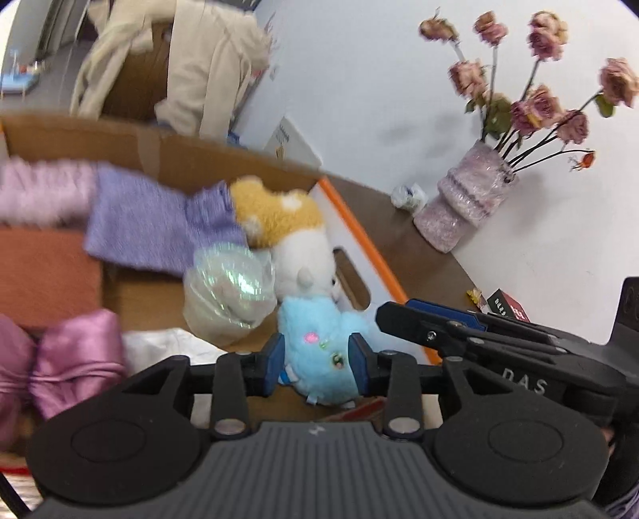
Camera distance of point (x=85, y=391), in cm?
Its depth is about 8.5 centimeters.
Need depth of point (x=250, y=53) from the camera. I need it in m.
Approximately 0.679 meters.
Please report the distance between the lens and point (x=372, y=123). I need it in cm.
Maybe 86.7 centimeters.
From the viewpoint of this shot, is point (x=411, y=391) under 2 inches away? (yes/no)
No
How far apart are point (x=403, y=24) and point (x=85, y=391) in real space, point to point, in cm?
approx 118.5 centimeters
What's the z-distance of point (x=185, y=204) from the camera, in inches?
About 8.4 inches.
